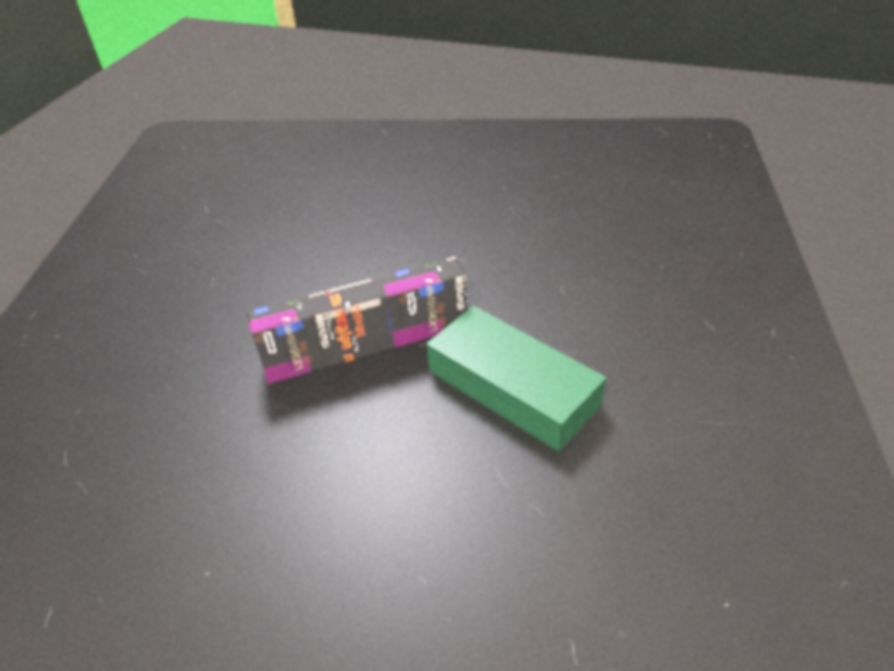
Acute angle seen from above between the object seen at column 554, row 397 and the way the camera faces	45°
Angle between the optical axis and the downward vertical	46°
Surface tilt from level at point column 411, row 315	90°
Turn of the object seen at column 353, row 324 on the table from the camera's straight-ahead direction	73°
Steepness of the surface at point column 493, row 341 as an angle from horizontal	0°
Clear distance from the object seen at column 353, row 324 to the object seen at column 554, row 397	0.5 cm
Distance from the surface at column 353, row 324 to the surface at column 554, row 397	8.9 cm
